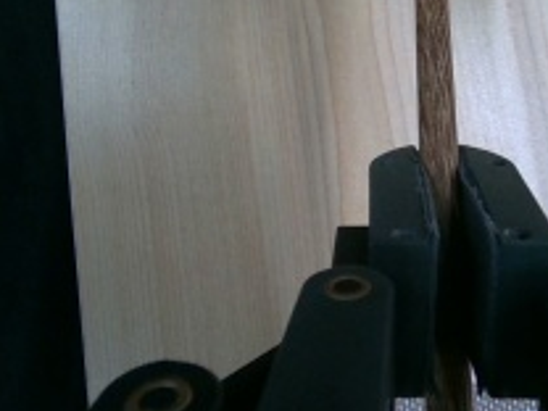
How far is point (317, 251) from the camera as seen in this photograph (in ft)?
0.626

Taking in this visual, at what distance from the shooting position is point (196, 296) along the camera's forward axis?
7.72 inches

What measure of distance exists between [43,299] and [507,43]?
19.2cm

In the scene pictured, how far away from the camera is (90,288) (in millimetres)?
201

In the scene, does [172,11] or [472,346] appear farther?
[172,11]

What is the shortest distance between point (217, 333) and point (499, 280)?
13.3 centimetres

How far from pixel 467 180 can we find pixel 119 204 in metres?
0.137

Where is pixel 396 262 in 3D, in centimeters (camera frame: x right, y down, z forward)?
(1.7, 0.8, 7.7)

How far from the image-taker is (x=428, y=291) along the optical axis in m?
0.077

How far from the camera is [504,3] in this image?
0.187 meters

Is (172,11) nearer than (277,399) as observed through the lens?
No

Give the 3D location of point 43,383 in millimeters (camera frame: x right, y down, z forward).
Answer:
(-81, 64, 231)

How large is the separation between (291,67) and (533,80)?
85mm

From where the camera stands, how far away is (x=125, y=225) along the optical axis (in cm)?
20.1

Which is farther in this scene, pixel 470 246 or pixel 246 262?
pixel 246 262

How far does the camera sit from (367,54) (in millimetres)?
193

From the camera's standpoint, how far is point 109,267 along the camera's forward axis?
201 millimetres
